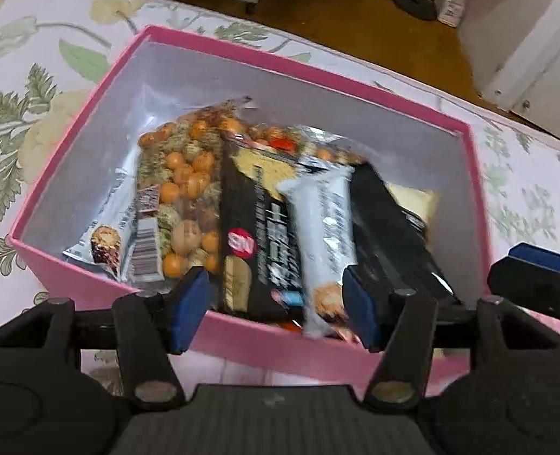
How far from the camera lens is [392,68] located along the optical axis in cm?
125.1

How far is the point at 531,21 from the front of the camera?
1.03m

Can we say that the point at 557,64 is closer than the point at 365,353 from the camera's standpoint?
No

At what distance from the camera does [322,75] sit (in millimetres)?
299

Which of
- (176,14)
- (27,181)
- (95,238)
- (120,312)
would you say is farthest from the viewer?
(176,14)

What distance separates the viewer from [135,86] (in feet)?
1.00

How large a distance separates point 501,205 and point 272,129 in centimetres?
28.8

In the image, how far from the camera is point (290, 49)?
0.47 m

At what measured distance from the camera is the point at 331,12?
4.315 feet

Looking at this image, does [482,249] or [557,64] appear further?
[557,64]

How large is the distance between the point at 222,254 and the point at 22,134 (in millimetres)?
245

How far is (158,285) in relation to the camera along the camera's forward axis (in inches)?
10.36

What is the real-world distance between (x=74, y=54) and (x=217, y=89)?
7.61 inches

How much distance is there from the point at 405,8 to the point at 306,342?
1681 mm

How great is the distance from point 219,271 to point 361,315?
0.12 m

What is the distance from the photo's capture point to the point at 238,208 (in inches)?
9.34

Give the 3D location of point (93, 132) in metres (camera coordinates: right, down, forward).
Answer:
(-0.129, -0.063, 0.252)

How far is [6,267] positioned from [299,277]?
227mm

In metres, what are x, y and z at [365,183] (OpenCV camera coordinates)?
(0.058, -0.029, 0.271)

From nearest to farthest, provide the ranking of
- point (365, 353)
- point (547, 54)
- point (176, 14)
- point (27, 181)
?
point (365, 353), point (27, 181), point (176, 14), point (547, 54)

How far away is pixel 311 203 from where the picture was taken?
237mm

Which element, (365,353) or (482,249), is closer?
(365,353)

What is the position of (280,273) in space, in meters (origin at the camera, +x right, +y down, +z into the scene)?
(0.000, 0.027, 0.233)
